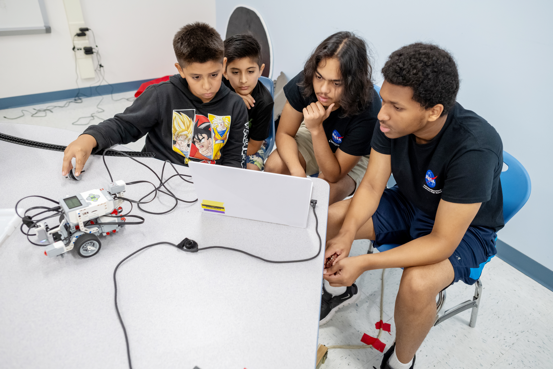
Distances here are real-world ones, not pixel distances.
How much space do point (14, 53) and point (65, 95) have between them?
50 cm

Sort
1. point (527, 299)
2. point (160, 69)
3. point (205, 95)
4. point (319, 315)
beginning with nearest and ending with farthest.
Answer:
point (319, 315) → point (205, 95) → point (527, 299) → point (160, 69)

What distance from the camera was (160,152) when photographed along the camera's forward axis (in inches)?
55.7

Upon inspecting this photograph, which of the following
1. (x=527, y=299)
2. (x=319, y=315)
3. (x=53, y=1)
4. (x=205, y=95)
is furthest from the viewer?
(x=53, y=1)

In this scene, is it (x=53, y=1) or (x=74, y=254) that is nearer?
(x=74, y=254)

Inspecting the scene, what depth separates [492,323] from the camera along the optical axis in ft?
4.95

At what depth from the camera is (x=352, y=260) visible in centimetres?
111

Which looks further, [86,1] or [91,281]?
[86,1]

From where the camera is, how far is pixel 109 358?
63 cm

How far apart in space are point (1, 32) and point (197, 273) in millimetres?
3177

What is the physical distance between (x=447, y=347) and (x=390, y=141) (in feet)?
2.93

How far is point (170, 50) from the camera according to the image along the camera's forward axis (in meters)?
3.65

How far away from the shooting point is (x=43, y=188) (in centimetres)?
101

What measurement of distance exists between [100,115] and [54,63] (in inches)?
25.6

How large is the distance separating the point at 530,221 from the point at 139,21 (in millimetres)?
3586

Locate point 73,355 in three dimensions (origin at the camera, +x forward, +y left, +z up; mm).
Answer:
(628, 377, -318)

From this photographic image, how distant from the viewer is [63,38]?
303 cm

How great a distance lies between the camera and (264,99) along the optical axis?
1642 mm

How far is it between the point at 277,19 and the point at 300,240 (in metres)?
2.42

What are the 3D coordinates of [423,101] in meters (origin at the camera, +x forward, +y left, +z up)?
(0.98, -0.43, 0.24)

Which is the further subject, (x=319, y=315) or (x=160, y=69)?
(x=160, y=69)

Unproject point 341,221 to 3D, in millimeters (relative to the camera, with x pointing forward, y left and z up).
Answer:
(1366, -263, -149)

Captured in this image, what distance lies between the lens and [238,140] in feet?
4.68
